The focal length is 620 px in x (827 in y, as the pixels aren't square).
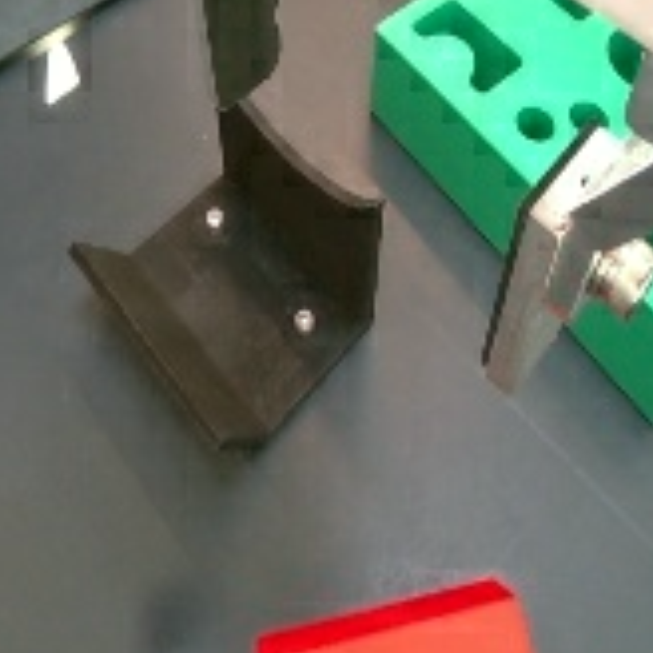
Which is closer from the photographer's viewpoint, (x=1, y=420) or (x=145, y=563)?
(x=145, y=563)

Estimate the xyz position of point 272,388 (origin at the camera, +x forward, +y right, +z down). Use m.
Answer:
(0.317, -0.027, 0.023)

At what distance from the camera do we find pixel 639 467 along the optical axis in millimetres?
307

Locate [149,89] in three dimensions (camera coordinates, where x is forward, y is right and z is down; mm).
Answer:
(423, -121, -122)

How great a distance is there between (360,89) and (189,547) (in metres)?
0.258

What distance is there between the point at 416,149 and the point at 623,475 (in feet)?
0.611

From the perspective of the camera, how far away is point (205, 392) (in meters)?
0.292

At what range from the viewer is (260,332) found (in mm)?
331

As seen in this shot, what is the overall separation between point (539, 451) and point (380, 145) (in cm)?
17.9

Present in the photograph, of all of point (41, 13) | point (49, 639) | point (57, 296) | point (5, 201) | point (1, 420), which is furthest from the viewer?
point (41, 13)

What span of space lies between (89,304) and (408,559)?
200 mm

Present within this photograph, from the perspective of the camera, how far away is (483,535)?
0.292 meters

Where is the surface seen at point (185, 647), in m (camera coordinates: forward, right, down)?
(0.270, -0.061, 0.104)

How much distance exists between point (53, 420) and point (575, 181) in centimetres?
28.0

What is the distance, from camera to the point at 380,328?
0.341m

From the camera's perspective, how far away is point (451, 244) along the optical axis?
367mm

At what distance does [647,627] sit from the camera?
0.898 feet

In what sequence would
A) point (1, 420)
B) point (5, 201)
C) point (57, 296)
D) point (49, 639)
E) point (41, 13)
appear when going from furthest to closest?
point (41, 13), point (5, 201), point (57, 296), point (1, 420), point (49, 639)

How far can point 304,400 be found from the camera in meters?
0.319

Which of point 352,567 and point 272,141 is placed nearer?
point 352,567

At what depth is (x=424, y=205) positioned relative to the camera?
0.381m

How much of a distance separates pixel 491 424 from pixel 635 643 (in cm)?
9.6

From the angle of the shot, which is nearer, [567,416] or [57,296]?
[567,416]
